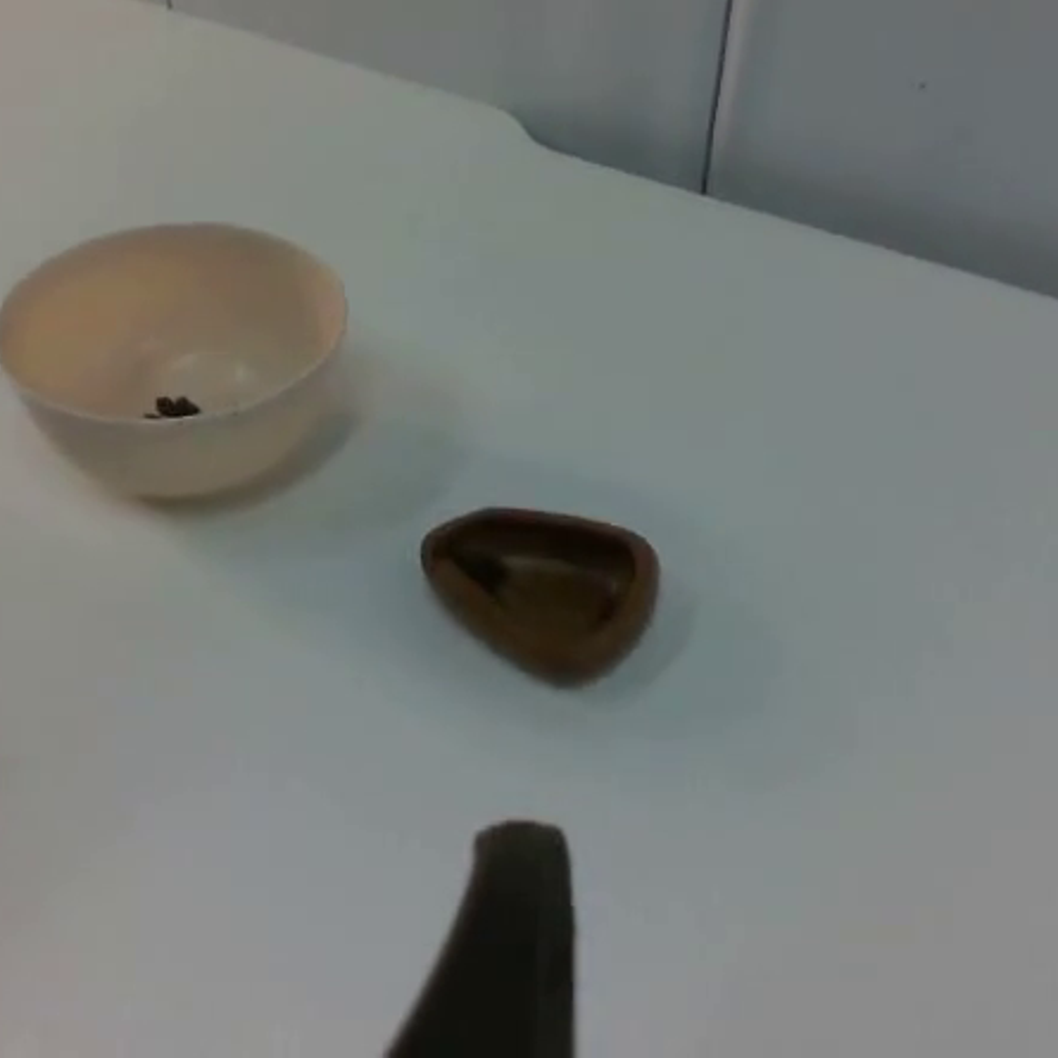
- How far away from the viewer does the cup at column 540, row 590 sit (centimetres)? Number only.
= 56.9
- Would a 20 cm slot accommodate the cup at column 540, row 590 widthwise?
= yes
